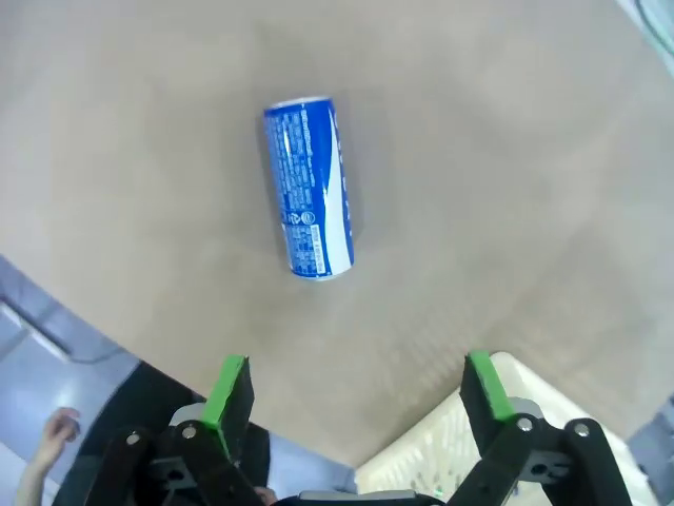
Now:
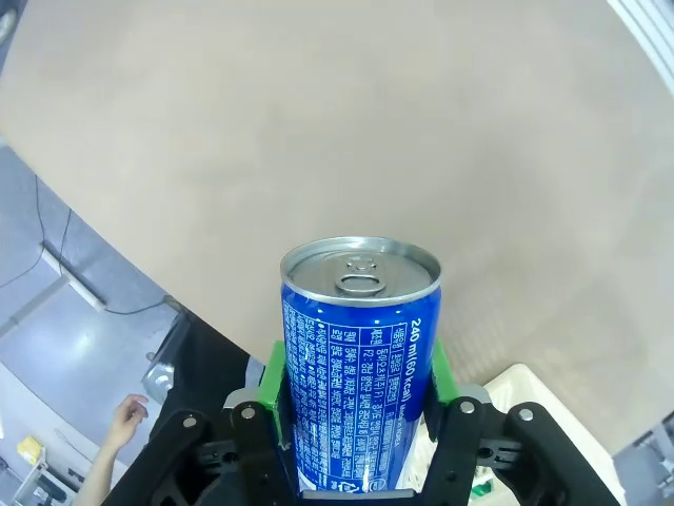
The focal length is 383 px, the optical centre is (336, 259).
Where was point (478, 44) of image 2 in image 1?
out of view
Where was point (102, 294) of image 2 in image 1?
[66, 344]
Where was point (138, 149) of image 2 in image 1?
[34, 158]
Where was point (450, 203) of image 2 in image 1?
[376, 163]
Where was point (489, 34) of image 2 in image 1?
out of view
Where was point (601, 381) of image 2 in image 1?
[600, 359]
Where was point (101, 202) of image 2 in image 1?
[8, 224]
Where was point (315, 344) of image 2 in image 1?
moved
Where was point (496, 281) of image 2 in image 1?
[452, 254]
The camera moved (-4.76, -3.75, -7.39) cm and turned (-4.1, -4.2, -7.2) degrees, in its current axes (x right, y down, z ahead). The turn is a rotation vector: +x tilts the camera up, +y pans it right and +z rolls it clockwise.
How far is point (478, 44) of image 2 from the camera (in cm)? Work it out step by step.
Match in image 1: out of view, so can't triangulate
Estimated depth ≈ 29.4 cm
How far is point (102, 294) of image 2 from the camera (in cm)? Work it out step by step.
Match in image 1: (66, 344)
Lens distortion: too large to triangulate
Estimated depth ≈ 162.5 cm
